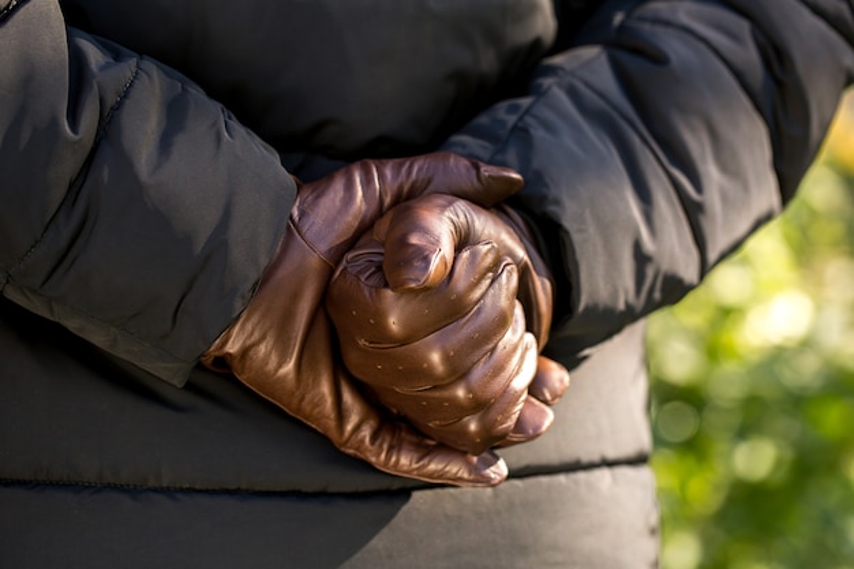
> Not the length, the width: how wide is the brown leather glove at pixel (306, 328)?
12.5 centimetres.
